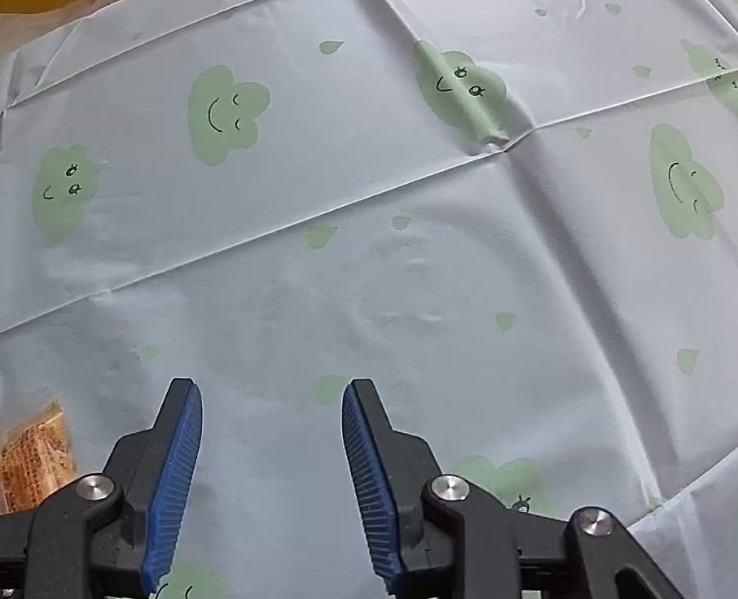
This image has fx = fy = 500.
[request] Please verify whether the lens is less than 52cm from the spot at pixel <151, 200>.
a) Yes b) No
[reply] a
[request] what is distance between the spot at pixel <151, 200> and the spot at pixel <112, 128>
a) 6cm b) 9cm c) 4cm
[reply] a
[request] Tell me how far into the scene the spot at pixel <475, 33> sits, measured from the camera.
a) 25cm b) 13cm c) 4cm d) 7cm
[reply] a
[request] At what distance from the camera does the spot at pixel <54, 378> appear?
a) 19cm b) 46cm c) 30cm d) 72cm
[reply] a
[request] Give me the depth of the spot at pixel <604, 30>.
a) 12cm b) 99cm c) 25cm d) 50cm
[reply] c
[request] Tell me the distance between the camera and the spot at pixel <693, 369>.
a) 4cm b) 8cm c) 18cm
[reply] c
